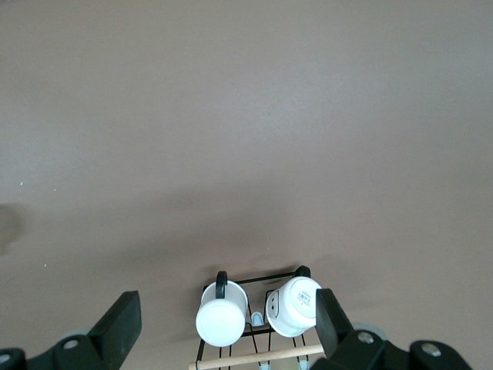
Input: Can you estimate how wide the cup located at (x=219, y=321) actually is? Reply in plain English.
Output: Edge to edge, the cup located at (x=219, y=321) spans 8.1 centimetres.
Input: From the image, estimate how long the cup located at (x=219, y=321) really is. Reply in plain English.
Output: The longest visible dimension of the cup located at (x=219, y=321) is 11.7 centimetres.
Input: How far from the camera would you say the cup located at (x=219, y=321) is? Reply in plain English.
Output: Looking through the camera, the cup located at (x=219, y=321) is about 52.1 centimetres away.
